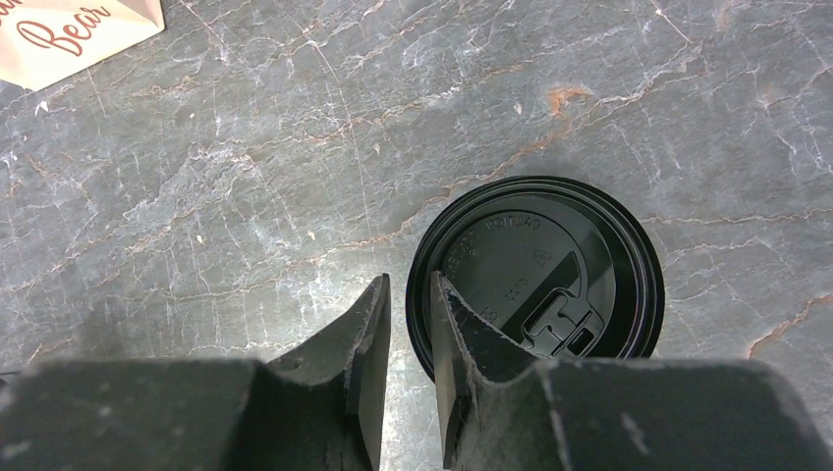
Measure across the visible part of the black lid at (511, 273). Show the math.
Real span ≈ 9.9 cm
Edge pixels: (408, 284), (656, 259)
Span in the image = √((656 - 408)² + (284 - 259)²) = 249 px
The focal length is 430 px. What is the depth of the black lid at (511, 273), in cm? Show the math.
Distance = focal length × real span / span in the image = 430 × 9.9 / 249 = 17.1 cm
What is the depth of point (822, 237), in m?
0.169
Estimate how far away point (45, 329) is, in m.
0.275
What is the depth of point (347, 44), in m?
0.228
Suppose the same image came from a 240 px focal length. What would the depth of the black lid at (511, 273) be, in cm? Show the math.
Distance = focal length × real span / span in the image = 240 × 9.9 / 249 = 9.5 cm
